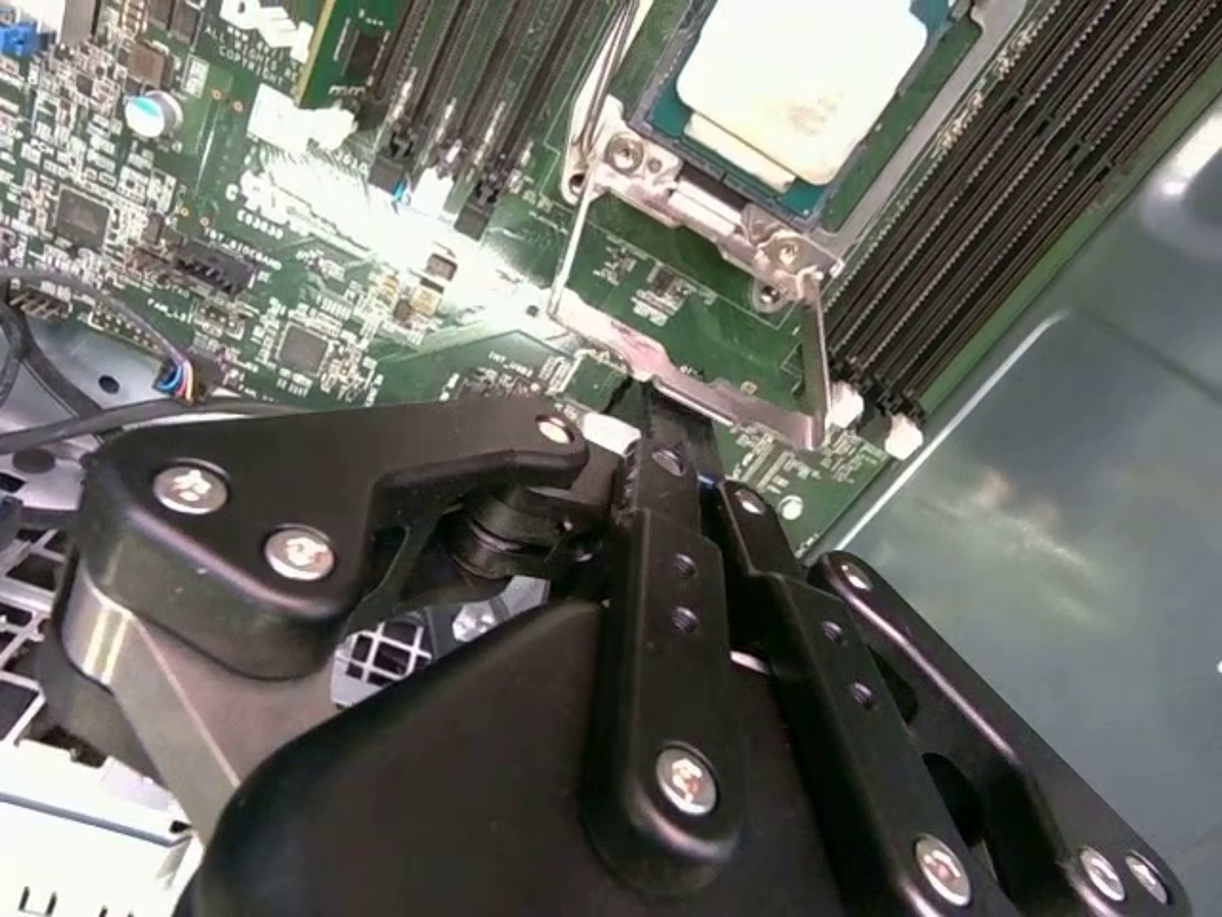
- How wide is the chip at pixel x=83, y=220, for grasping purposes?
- 1.2 cm.
